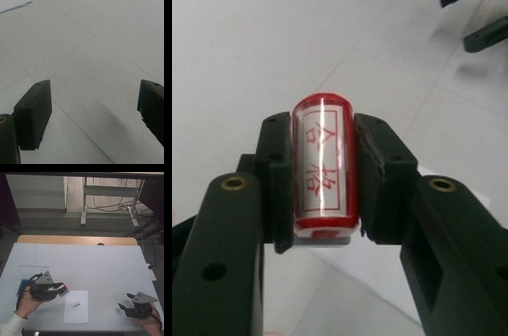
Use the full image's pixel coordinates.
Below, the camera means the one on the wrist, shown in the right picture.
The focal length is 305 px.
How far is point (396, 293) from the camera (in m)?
0.199
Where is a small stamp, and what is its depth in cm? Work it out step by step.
Pixel: (325, 168)
Opposite edges: (322, 93), (326, 237)
Span in pixels = √((326 - 322)² + (237 - 93)²) = 144 px
Real span ≈ 5.1 cm
Depth = focal length · real span / span in pixels = 305 · 5.1 / 144 = 10.8 cm
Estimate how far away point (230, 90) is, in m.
0.285
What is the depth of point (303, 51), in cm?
31.7
